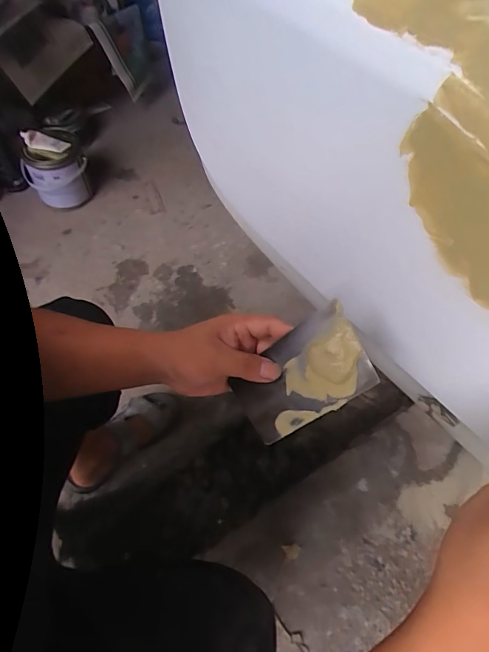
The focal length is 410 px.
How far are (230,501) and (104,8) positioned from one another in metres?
1.342

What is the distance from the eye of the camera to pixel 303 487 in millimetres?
812

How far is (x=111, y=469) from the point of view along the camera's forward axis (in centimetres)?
79.8

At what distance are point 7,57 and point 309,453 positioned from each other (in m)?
1.238

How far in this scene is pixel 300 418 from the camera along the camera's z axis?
1.182 ft

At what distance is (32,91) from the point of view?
1086 mm

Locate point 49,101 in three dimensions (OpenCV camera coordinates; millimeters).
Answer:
(-564, -649, 1197)

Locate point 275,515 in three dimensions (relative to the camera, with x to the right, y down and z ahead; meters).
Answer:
(0.057, 0.355, 0.775)

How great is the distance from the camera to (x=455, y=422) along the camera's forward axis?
0.465m

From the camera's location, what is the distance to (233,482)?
3.284ft

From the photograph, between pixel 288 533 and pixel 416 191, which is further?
pixel 288 533

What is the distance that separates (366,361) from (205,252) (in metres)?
0.857

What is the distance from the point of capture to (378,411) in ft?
3.492

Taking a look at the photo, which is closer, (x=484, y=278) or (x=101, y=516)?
(x=484, y=278)

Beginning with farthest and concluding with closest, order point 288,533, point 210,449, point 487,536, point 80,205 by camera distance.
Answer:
point 80,205 → point 210,449 → point 288,533 → point 487,536

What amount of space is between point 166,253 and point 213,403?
1.452ft

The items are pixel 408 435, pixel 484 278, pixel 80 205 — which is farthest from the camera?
pixel 80 205

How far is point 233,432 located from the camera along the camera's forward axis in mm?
1036

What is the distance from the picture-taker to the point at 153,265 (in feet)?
3.573

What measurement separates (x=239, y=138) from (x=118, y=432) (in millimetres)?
566

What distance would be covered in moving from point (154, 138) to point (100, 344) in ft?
3.627

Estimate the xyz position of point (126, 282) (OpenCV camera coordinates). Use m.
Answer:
(-0.304, -0.113, 1.065)

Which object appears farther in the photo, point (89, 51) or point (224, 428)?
point (89, 51)
